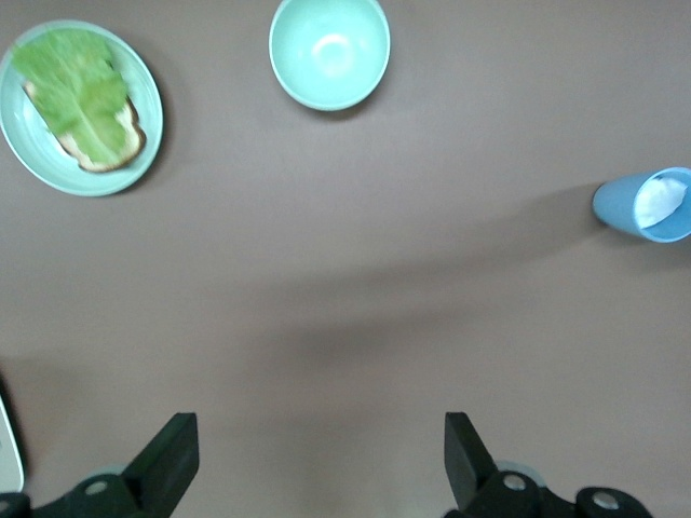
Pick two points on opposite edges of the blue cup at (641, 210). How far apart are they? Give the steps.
Actual span ≈ 6.8 cm
Edge pixels: (641, 174), (641, 236)
Span in the image = 236 - 174 = 62 px
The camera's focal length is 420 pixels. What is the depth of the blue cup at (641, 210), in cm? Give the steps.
Depth = focal length × actual span / span in the image = 420 × 6.8 / 62 = 46.1 cm
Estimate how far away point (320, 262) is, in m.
0.562
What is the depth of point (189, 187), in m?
0.544
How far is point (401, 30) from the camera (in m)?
0.508
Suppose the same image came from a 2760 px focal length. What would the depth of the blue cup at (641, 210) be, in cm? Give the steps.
Depth = focal length × actual span / span in the image = 2760 × 6.8 / 62 = 302.7 cm
